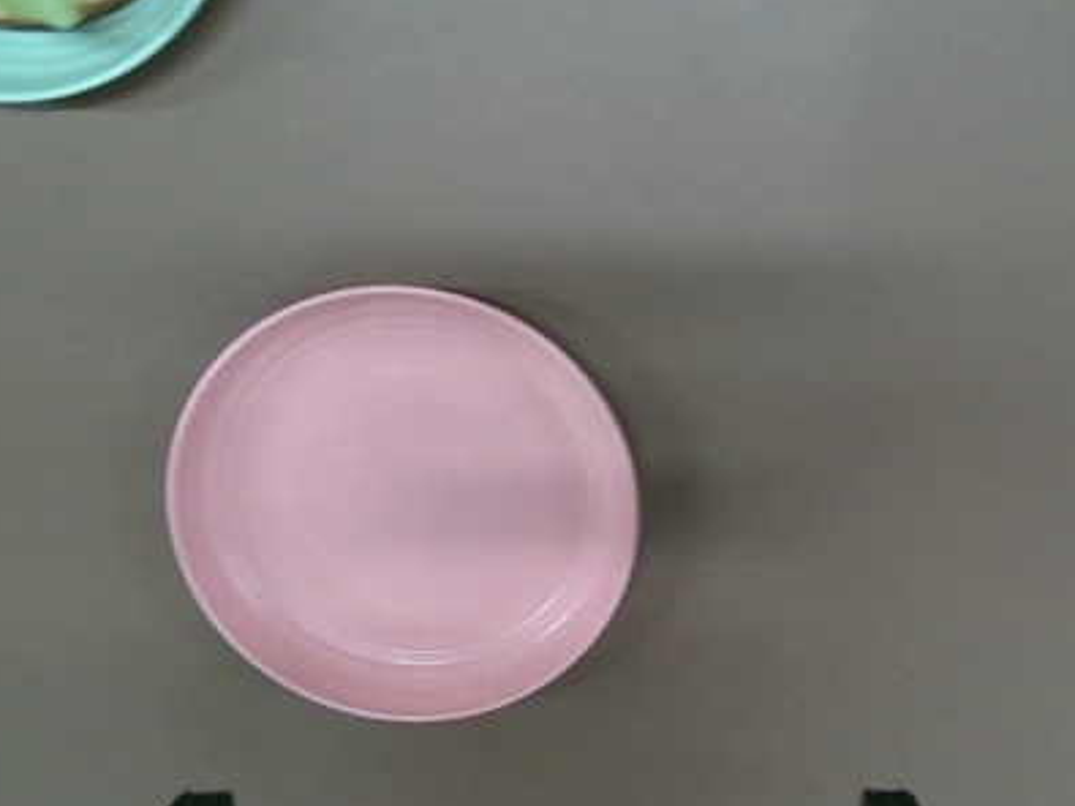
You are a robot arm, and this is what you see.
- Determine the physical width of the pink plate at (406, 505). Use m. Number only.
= 0.198
